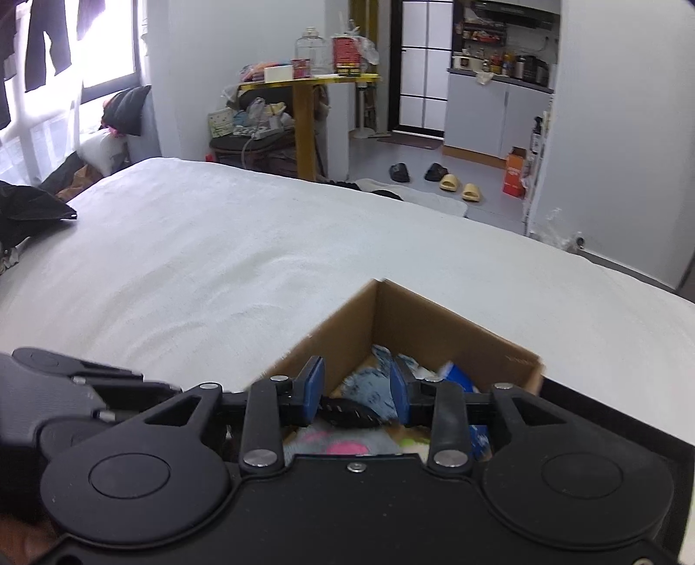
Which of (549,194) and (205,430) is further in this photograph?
(549,194)

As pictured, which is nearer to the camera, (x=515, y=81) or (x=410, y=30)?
(x=515, y=81)

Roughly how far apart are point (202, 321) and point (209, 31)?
5.189 feet

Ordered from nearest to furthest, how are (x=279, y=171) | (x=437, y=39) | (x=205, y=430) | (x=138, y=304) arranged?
(x=205, y=430), (x=138, y=304), (x=279, y=171), (x=437, y=39)

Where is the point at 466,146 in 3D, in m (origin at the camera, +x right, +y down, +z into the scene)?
(0.915, -1.183, 2.403)

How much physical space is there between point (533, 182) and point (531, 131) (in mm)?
909

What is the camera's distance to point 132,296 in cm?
42.4

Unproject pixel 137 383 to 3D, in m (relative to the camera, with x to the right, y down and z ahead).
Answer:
(-0.122, 0.053, 0.148)

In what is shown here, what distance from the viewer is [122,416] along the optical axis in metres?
0.106

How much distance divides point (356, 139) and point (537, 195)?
1.993 m

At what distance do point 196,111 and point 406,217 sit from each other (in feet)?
4.449

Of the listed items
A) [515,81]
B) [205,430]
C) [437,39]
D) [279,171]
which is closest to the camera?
[205,430]

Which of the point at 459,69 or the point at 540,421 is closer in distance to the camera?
the point at 540,421

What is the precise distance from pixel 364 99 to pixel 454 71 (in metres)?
0.998

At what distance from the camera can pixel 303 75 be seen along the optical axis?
0.828 m

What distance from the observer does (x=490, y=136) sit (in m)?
2.232

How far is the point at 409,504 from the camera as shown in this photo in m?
0.046

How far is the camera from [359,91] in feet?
8.739

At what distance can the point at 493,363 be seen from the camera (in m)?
0.238

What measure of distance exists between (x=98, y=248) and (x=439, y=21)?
125.07 inches

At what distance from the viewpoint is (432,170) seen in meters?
1.966

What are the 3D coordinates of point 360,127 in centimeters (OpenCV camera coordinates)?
(4.6, -160.2, 295.1)

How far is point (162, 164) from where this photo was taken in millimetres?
963
